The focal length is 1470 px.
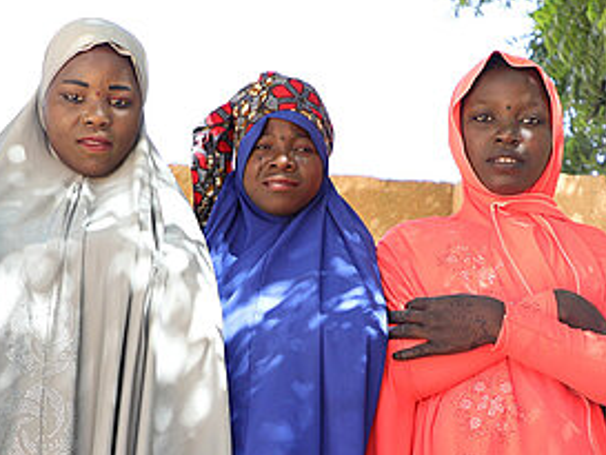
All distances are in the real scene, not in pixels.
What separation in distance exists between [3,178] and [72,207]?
0.60 feet

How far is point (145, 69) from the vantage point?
146 inches

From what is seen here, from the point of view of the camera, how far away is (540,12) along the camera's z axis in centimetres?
728

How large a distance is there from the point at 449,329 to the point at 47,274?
93 centimetres

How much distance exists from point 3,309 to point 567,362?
4.24ft

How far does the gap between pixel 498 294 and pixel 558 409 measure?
0.34 meters

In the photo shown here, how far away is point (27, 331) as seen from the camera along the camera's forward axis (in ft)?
10.9

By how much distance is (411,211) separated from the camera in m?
5.18

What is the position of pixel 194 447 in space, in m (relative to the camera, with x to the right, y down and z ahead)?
(-0.24, 0.49, 3.26)

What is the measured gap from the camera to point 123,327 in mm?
3360

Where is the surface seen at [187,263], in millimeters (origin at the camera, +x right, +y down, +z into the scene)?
(-268, 84, 3458)

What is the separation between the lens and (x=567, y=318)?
348 centimetres

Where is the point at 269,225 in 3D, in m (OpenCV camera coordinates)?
(-0.08, 0.00, 3.67)

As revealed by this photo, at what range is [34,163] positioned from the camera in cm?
359

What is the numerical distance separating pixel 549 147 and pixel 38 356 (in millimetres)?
1430

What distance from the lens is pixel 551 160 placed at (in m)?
3.84

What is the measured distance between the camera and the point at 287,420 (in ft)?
10.8

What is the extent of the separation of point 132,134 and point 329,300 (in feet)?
2.10
